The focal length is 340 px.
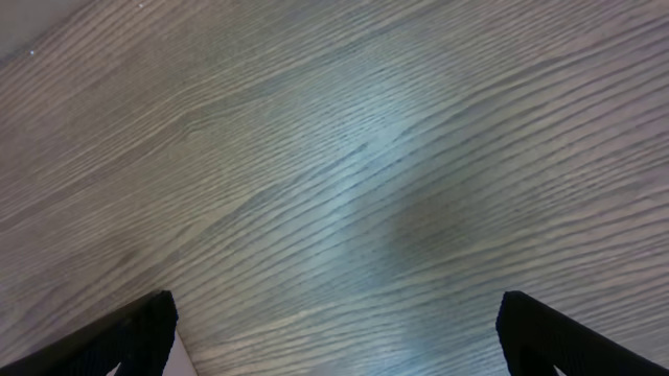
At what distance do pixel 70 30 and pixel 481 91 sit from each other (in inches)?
16.41

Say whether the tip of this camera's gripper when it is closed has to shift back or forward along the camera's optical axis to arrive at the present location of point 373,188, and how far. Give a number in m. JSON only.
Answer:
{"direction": "forward", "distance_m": 0.208}

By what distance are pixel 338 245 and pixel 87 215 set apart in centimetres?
27.4

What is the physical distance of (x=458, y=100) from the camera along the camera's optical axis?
0.29 metres

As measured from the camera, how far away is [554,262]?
0.911 ft

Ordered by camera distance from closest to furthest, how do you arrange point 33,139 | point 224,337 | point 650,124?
point 650,124, point 224,337, point 33,139

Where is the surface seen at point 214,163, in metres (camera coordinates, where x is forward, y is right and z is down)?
(0.330, -0.114, -0.023)

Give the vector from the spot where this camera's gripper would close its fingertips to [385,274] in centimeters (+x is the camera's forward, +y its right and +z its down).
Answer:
(20.9, 4.8, 4.4)

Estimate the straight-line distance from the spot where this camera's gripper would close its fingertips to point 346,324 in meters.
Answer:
0.24

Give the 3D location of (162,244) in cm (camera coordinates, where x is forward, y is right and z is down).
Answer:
(34.4, -17.2, 6.0)

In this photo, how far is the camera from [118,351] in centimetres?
7.3

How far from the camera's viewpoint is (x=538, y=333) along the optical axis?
0.08m

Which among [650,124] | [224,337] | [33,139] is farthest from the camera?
[33,139]

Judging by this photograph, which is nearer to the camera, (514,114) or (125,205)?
(514,114)

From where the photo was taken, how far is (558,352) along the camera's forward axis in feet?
0.23

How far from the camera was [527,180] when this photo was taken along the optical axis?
279 mm

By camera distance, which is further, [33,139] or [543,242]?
[33,139]

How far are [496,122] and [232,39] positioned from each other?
25.1 cm

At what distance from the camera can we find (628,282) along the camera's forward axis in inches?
10.57

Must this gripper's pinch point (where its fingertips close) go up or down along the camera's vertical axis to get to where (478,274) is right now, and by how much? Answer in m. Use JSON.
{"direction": "down", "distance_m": 0.040}

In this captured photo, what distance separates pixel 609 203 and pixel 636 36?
13.1 cm

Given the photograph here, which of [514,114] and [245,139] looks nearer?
[514,114]

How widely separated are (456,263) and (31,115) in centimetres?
46.6

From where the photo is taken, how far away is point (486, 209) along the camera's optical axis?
0.29m

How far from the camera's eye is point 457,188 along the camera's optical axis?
29.0 centimetres

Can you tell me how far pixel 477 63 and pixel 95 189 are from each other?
1.296ft

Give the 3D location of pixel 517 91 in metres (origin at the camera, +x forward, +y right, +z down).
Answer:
(0.278, 0.154, -0.079)
